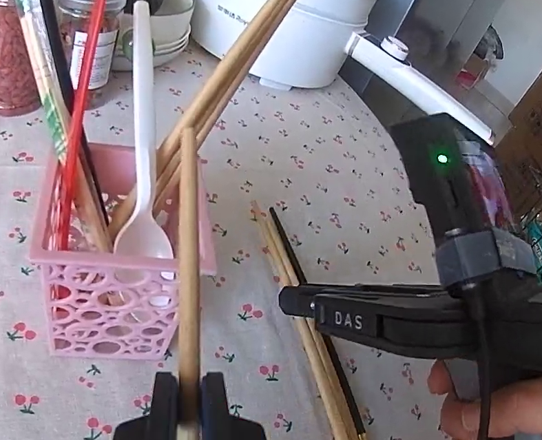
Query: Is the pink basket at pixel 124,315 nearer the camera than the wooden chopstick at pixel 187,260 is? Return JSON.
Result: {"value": false}
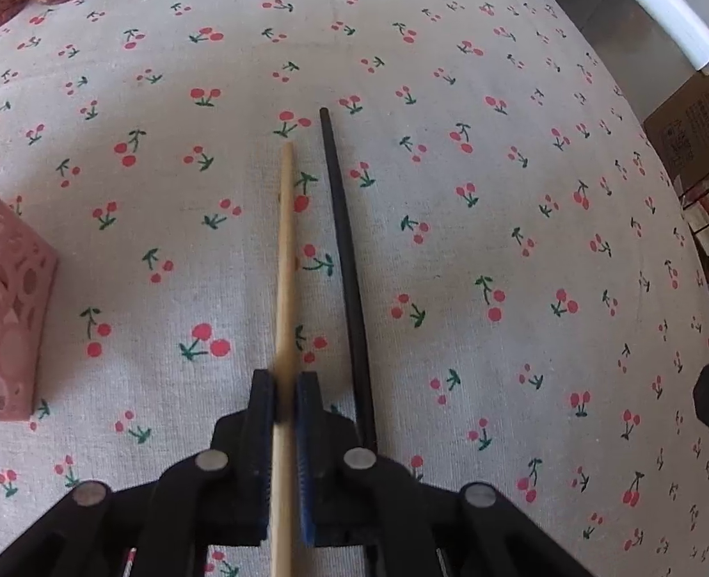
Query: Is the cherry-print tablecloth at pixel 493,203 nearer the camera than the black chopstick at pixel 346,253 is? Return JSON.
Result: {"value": false}
